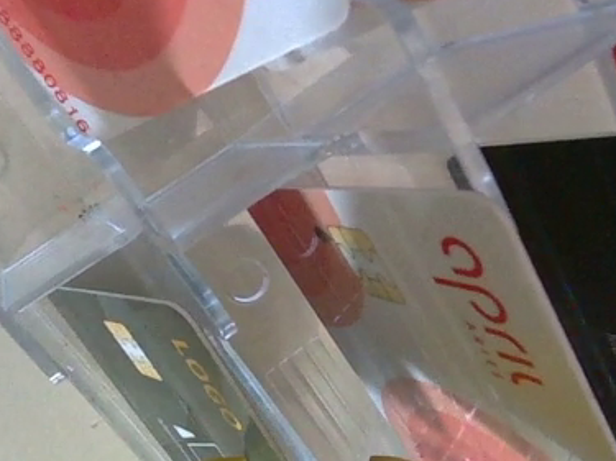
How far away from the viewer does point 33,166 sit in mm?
110

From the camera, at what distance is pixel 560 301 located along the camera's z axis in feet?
0.272

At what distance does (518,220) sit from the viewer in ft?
0.262

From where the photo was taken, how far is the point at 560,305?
0.084 meters

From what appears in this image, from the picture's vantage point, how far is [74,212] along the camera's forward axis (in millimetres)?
114

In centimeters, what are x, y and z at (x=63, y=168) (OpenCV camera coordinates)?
(-4.2, -1.1, 11.2)

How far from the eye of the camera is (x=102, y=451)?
0.408 ft

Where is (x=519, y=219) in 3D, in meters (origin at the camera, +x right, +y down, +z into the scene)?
(0.026, -0.001, 0.079)

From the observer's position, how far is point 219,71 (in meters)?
0.063

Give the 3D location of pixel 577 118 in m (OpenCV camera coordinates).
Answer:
(0.027, -0.011, 0.065)

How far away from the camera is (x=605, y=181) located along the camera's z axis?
2.60 inches

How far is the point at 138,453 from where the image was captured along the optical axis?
12.5 centimetres
